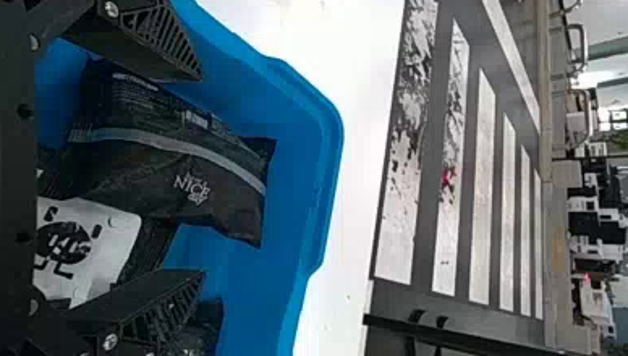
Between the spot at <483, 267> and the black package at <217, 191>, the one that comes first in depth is the black package at <217, 191>.
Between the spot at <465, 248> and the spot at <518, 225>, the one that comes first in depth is the spot at <465, 248>.
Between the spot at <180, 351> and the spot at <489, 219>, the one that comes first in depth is the spot at <180, 351>.
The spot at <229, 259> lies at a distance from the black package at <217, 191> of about 0.07 metres.
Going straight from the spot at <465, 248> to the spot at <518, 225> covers 1.98 metres.
